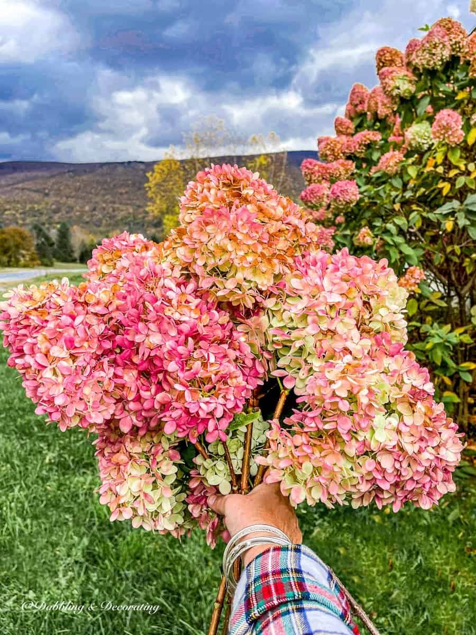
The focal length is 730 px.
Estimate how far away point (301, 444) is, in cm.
67.8
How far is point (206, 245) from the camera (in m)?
0.718
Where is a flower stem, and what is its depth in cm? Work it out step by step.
Location: (266, 445)
Edges: (255, 486), (284, 388)
Span in the image = sqrt((284 - 255)^2 + (486 - 388)^2) = 102 px
Physical span ≈ 10.7 cm
Depth = focal length * physical span / span in the image = 730 * 10.7 / 102 = 76.6 cm
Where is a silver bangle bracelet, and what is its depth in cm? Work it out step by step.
Location: (247, 544)
Edges: (222, 568), (276, 527)
Span in the image = sqrt((276 - 222)^2 + (568 - 527)^2) = 68 px
Physical span ≈ 6.4 cm
Depth = focal length * physical span / span in the image = 730 * 6.4 / 68 = 68.7 cm
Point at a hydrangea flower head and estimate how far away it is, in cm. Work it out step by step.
Location: (237, 235)
Edges: (181, 206), (292, 261)
Span in the image = sqrt((292 - 181)^2 + (261 - 206)^2) = 124 px
Physical span ≈ 12.5 cm
Depth = focal length * physical span / span in the image = 730 * 12.5 / 124 = 73.6 cm
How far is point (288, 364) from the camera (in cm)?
71.2
